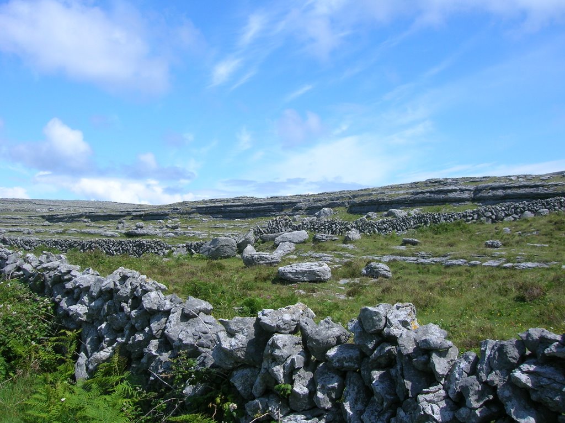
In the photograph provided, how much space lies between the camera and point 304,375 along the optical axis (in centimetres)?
657

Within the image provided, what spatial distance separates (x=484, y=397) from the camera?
15.7 ft

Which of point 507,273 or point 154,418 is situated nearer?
point 154,418

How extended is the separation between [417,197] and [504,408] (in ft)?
155

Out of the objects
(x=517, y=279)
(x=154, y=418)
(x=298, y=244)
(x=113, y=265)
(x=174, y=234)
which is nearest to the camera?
(x=154, y=418)

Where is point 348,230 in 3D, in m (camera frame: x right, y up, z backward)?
(5.82, -1.67, -35.22)

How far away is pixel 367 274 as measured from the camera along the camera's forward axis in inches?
793

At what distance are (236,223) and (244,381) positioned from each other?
5054 cm

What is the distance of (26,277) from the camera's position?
16.2m

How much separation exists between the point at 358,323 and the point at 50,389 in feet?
20.7

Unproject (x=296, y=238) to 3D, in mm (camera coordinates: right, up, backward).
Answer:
(1129, -2148, -32281)

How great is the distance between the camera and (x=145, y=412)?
8.00m

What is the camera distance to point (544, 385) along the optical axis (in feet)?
14.5

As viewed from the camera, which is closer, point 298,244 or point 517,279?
point 517,279

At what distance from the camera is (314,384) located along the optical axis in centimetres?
651

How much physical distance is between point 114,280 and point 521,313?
12.3 metres

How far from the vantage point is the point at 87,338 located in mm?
11594

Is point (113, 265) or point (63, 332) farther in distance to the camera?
point (113, 265)

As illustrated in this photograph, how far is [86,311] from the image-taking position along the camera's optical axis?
12.1 m

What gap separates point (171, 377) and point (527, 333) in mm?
6426

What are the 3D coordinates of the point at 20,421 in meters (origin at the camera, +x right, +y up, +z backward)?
(-5.27, -4.22, -8.08)

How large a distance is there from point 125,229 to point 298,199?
32.8 meters

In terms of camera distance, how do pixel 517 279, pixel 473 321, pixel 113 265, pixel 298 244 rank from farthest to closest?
1. pixel 298 244
2. pixel 113 265
3. pixel 517 279
4. pixel 473 321
